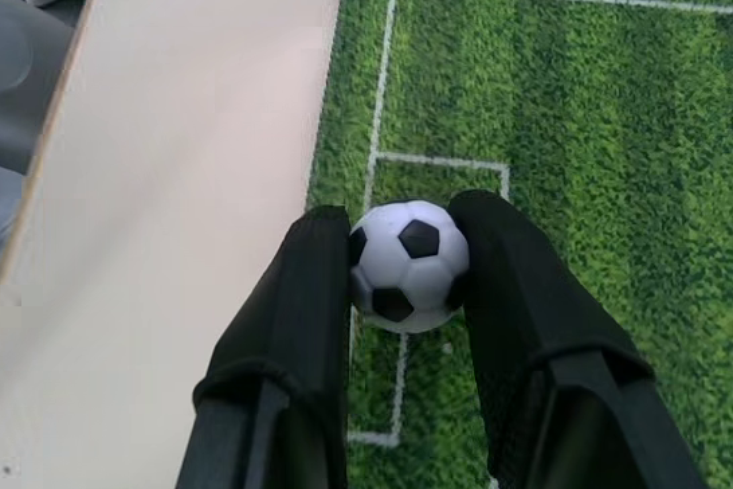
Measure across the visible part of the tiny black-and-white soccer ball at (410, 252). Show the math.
Actual span ~ 2.2 cm
Edges: (410, 202), (410, 332)
Span in the image = 332 - 202 = 130 px
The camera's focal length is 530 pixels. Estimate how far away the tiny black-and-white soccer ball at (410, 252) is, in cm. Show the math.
Depth = focal length * actual span / span in the image = 530 * 2.2 / 130 = 9.0 cm
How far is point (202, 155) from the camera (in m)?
0.133
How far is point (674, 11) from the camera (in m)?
0.140
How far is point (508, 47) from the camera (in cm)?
13.9
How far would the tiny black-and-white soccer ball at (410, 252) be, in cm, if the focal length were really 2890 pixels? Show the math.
Depth = focal length * actual span / span in the image = 2890 * 2.2 / 130 = 48.9 cm
